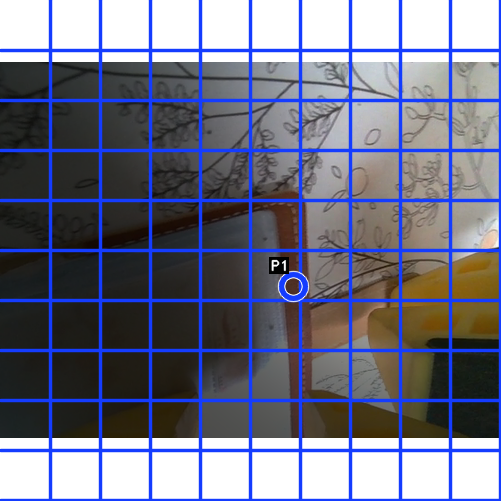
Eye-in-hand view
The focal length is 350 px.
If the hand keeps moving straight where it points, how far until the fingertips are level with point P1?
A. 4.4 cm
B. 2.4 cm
B
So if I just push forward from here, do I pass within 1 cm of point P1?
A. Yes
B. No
B
